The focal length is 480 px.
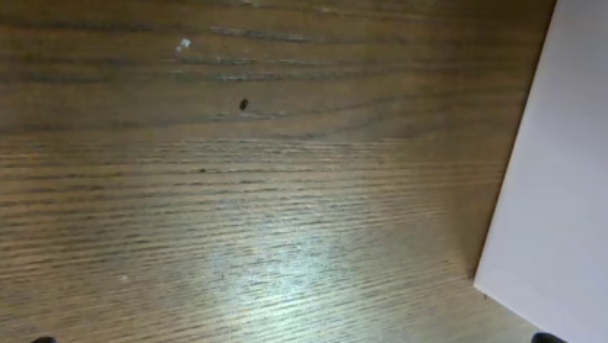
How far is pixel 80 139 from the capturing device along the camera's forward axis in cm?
10.4

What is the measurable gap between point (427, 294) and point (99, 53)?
157 mm

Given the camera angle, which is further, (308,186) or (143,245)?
(308,186)

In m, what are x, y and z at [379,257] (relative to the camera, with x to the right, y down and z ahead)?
(0.028, 0.032, 0.174)

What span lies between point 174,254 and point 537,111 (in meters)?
0.145

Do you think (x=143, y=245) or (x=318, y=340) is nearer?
(x=143, y=245)

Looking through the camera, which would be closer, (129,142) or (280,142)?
(129,142)

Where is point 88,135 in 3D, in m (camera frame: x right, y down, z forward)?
(-0.048, -0.008, 0.105)

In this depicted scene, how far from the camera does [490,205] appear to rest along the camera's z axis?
0.201 meters

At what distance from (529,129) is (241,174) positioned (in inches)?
4.80

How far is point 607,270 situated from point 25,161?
0.181 metres

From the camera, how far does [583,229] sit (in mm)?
170

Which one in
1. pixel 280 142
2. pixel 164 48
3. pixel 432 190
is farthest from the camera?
pixel 432 190

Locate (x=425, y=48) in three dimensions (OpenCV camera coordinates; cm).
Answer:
(3.8, -3.8, 15.1)

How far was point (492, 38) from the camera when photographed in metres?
0.166

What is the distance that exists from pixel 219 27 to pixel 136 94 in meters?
0.025

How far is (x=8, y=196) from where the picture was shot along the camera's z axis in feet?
0.327

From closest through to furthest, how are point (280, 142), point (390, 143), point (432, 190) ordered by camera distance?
point (280, 142) → point (390, 143) → point (432, 190)

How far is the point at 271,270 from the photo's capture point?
0.147m

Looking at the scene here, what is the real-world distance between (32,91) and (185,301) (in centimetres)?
6.9

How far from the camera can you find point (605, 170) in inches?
6.46

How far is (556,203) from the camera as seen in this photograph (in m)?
0.179

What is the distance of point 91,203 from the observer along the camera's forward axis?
0.361ft
